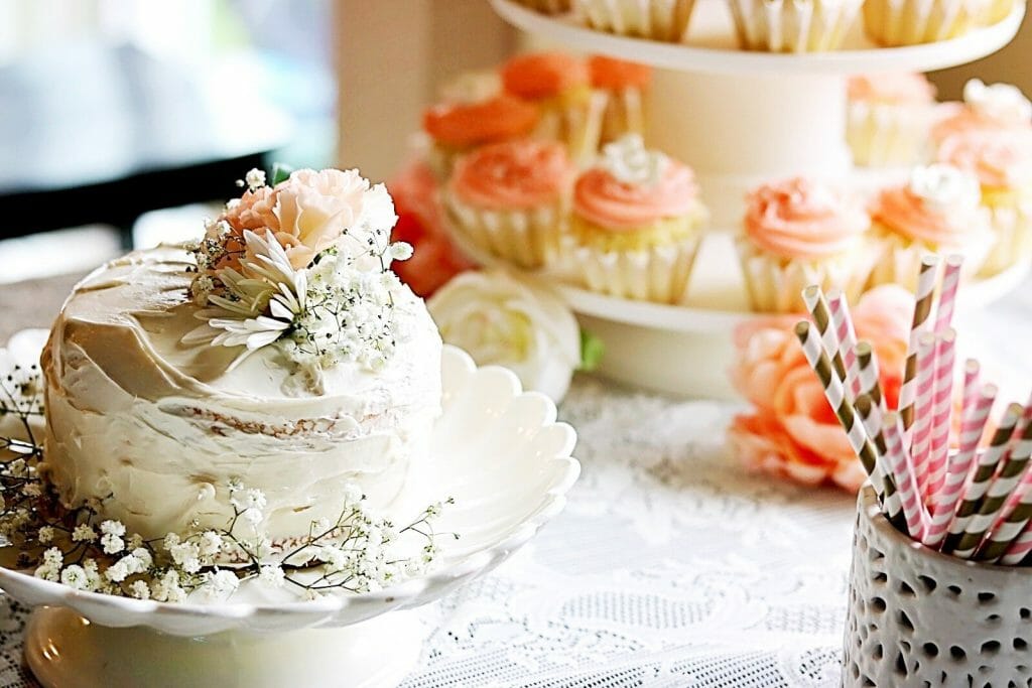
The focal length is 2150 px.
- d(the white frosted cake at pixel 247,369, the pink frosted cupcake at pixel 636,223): 30.5 cm
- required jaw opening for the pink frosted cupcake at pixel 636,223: 6.7 cm
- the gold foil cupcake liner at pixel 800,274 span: 6.1 cm
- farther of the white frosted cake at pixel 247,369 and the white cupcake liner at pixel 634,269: the white cupcake liner
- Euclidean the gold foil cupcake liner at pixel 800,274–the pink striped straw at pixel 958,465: 27.7 cm
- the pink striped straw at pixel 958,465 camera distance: 77.6 cm
